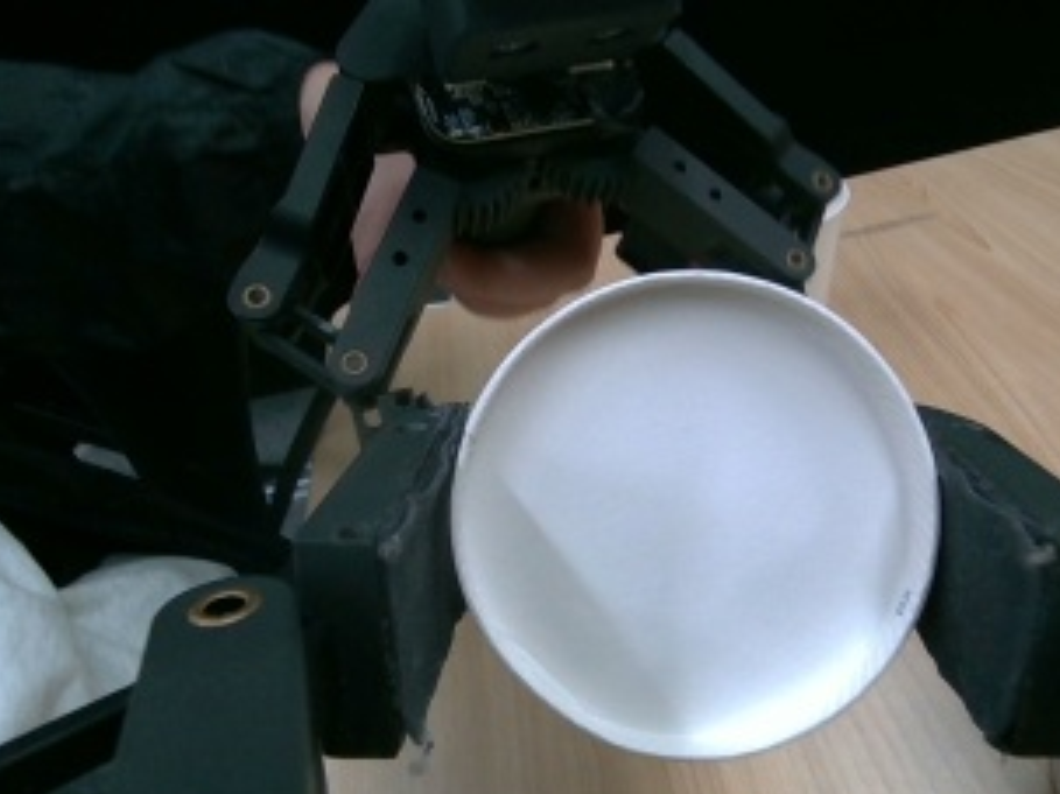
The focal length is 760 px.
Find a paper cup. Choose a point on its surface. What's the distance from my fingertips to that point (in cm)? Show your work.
Where the fingertips would meet: pixel (674, 463), depth ~ 11.2 cm
Paper cup: pixel (694, 505), depth ~ 9.1 cm
Forward = object depth - fingertip depth = 9.1 - 11.2 = -2.1 cm
Right of the fingertips ~ 0.1 cm
Down from the fingertips ~ 0.4 cm
Distance = sqrt(forward**2 + right**2 + down**2) = sqrt((-2.1)**2 + 0.1**2 + 0.4**2) = 2.1 cm
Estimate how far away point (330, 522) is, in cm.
7.2
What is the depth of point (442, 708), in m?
0.281
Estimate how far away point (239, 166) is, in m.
0.268
